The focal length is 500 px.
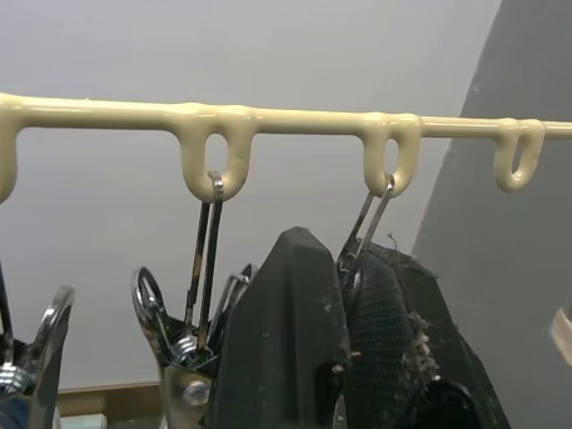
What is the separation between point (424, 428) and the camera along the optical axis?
64mm

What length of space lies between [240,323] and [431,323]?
0.093ft

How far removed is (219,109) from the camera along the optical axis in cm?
12.2

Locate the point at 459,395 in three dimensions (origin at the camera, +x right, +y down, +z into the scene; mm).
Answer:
(22, 23, 62)

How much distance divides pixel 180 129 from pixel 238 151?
0.016 metres

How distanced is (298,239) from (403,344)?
1.15 inches

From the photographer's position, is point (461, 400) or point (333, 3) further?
point (333, 3)

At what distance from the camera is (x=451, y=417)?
0.063 metres

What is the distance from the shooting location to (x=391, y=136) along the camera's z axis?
13.8 cm

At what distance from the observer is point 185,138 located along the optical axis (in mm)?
118

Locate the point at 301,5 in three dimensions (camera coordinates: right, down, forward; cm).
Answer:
(2.1, -29.4, 70.1)

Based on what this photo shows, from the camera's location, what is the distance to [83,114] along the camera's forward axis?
11.0cm

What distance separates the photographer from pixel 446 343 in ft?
0.223

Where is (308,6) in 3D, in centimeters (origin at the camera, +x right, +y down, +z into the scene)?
(3.2, -29.4, 70.5)

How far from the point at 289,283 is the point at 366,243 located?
2.5cm

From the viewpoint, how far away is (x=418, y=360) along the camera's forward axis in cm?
6.5

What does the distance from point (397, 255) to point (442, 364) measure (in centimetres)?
2.6

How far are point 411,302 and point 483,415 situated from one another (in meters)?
0.019

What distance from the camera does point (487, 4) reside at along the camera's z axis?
78.4 centimetres
